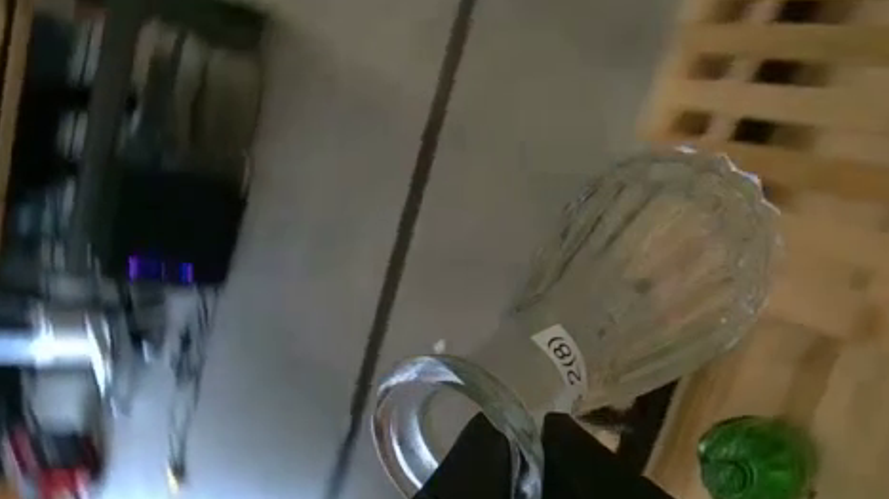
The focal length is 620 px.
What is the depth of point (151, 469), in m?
3.335
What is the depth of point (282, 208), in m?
2.536
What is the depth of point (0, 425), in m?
3.772
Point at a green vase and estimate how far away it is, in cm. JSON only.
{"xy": [754, 448], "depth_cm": 38.3}
